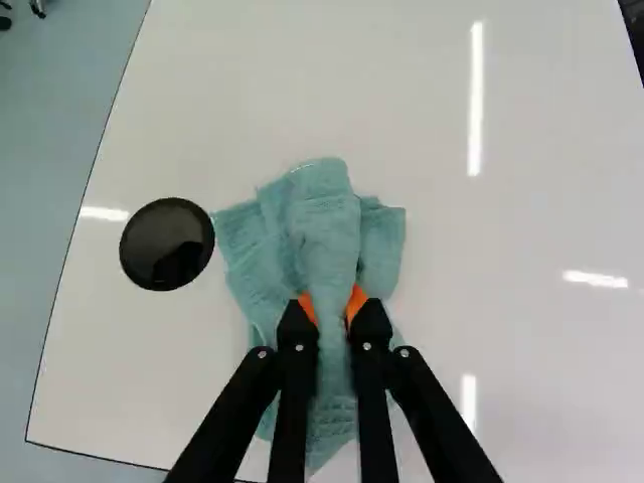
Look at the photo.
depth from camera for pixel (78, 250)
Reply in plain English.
The z-distance from the camera to pixel (78, 250) is 225 mm.

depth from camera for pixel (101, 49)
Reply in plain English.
The z-distance from the camera to pixel (101, 49) is 1075 mm.

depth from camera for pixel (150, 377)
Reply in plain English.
The z-distance from the camera to pixel (150, 377) is 203 mm.

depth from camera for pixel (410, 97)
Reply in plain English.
The z-distance from the camera to pixel (410, 97) is 262 mm.

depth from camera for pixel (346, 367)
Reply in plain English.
The z-distance from the camera to pixel (346, 367) is 120 mm.

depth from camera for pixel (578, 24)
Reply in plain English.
The z-distance from the camera to pixel (578, 24) is 291 mm.

